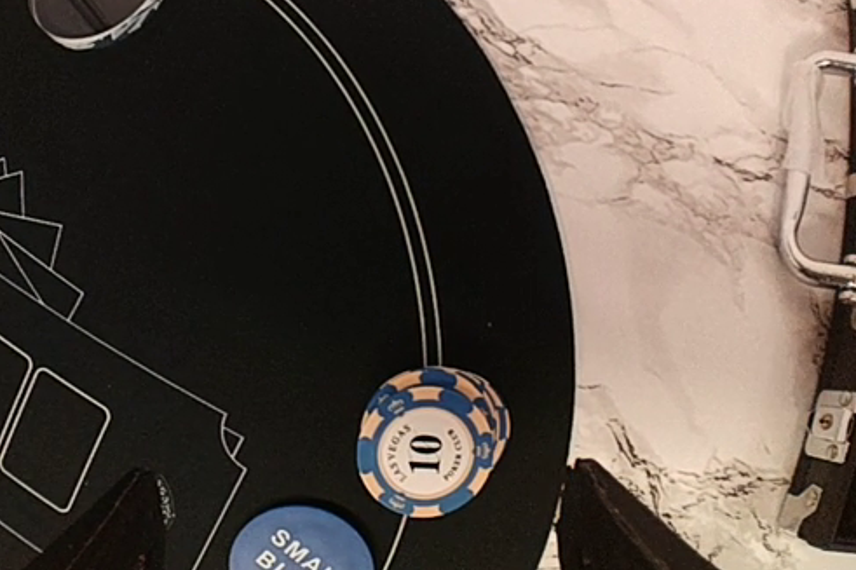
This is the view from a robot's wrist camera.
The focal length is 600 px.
Distance of the blue button from the lens, in cm?
17.3 centimeters from the camera.
Check whether the blue button lies right of the TCP.
no
Up-down offset from the TCP line to the blue button, per the wrist camera, in cm?
Should be 9.5 centimeters down.
